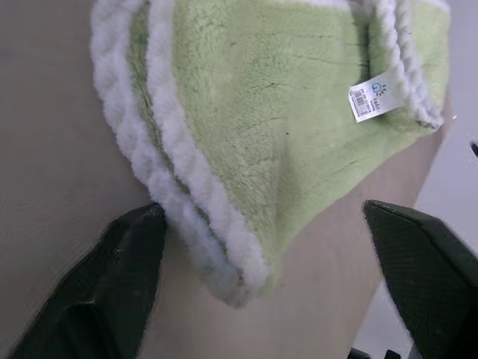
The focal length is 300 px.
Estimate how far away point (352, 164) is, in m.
0.188
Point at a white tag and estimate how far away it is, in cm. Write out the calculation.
Pixel: (371, 97)
Edges: (351, 105), (397, 87)
Size in pixels = √((397 − 351)² + (105 − 87)²) = 49 px
Actual size ≈ 3.3 cm
Distance from the camera = focal length × actual size ÷ size in pixels = 300 × 3.3 ÷ 49 = 20.2 cm
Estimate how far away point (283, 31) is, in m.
0.126
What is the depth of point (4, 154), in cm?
6.8
